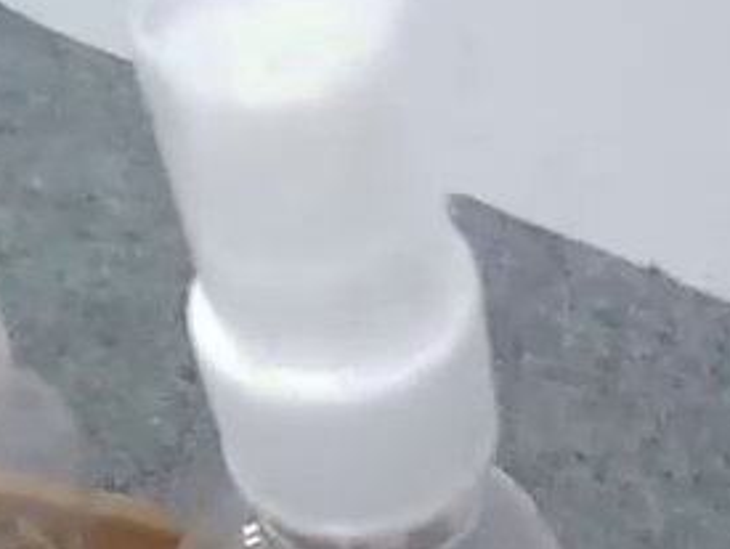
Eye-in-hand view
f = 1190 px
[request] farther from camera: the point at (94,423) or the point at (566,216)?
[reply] the point at (566,216)
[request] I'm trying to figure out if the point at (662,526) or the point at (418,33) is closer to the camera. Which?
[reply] the point at (662,526)
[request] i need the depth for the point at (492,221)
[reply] about 13.9 in
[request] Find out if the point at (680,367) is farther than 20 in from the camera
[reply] no
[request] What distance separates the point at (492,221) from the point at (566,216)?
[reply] about 0.9 in
